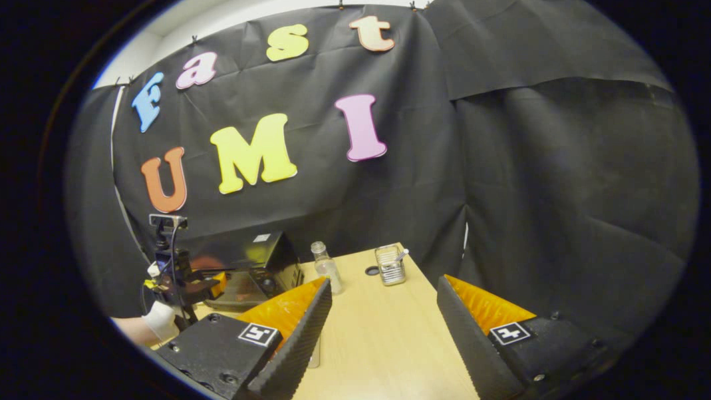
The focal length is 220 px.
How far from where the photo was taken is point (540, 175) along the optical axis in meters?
0.473

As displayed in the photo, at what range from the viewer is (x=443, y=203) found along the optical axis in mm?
917

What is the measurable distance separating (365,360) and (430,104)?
3.377ft

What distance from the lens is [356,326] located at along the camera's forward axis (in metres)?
0.439

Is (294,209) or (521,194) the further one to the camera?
(294,209)

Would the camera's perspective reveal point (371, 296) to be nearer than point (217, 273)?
No

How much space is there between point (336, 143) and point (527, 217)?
78.8 cm

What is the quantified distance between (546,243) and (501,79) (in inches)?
25.81

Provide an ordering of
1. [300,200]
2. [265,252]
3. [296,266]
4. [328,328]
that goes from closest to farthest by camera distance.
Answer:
[328,328], [265,252], [296,266], [300,200]

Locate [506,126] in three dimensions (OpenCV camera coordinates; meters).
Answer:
(0.512, -0.294, 0.558)

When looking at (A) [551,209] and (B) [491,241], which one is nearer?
(A) [551,209]

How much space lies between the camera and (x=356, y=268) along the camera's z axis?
706mm

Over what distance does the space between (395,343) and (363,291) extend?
226 mm

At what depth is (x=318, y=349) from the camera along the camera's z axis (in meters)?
0.371

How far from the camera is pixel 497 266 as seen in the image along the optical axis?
75.3cm

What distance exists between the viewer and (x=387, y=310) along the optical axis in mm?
476

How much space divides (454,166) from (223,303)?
109.9 cm

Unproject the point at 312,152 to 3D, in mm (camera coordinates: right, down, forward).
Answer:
(-170, -211, 808)

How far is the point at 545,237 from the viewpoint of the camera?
0.488 metres

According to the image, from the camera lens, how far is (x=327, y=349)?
371mm

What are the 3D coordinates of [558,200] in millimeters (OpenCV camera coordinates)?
(599, 1, 419)

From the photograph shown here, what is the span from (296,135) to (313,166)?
0.160 metres

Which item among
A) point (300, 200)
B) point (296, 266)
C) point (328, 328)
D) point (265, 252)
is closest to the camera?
point (328, 328)
